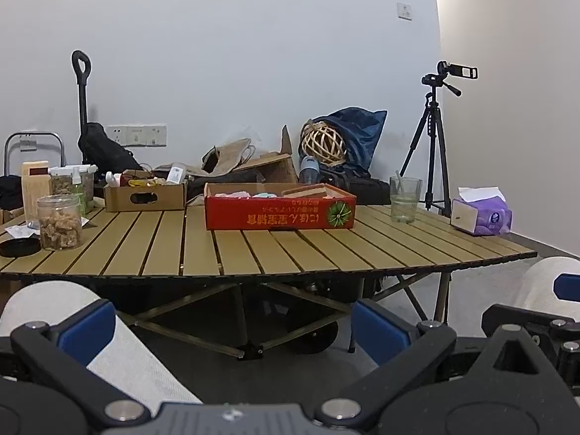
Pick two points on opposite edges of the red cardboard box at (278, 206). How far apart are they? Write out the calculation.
True span ≈ 32.8 cm
Opposite edges: (204, 207), (356, 205)
Apparent span = √((356 − 204)² + (207 − 205)²) = 152 px
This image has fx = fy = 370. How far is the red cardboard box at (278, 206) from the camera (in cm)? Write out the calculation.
Distance from the camera = focal length × true span / apparent span = 370 × 32.8 / 152 = 79.8 cm
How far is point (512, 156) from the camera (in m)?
2.077
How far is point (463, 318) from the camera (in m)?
1.318
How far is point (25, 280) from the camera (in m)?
0.494
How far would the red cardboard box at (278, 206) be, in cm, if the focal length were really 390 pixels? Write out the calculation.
Distance from the camera = focal length × true span / apparent span = 390 × 32.8 / 152 = 84.2 cm
